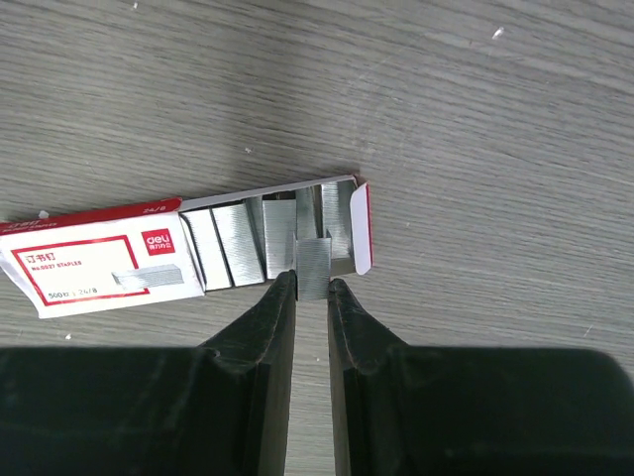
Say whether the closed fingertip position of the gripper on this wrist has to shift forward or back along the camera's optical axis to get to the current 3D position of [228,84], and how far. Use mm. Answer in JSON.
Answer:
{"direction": "back", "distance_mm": 23}

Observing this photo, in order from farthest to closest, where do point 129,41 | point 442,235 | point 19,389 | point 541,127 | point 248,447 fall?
point 442,235
point 541,127
point 129,41
point 248,447
point 19,389

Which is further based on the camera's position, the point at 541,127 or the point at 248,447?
the point at 541,127

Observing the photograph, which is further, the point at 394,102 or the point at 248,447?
the point at 394,102

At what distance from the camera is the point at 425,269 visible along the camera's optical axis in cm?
17.2

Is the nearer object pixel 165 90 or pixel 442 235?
pixel 165 90

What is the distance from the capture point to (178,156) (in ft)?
0.45

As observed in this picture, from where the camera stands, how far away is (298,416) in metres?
0.22

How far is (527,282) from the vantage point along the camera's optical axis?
0.593ft

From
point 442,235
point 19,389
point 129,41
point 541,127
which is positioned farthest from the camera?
point 442,235

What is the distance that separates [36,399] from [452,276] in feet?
0.55

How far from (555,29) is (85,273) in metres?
0.19

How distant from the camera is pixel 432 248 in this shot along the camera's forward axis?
0.547 feet

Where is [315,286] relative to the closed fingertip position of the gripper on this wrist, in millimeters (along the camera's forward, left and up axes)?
(-9, -2, 1)

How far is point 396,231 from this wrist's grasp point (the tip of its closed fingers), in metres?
0.04

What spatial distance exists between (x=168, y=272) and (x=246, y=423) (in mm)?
102

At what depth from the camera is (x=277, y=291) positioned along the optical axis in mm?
123

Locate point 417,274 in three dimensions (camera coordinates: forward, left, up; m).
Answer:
(0.173, -0.044, -0.016)

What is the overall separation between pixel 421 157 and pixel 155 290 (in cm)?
11.4

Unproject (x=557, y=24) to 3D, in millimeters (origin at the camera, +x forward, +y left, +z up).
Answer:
(126, -78, 70)

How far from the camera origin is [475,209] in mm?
159

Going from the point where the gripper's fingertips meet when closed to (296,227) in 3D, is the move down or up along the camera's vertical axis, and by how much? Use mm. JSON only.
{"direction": "up", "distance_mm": 22}

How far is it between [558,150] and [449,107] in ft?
0.16

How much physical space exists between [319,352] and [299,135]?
0.11 metres

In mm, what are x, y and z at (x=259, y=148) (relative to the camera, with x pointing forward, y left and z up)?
(138, 21, 32)

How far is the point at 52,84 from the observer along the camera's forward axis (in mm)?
122

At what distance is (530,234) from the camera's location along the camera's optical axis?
167 millimetres
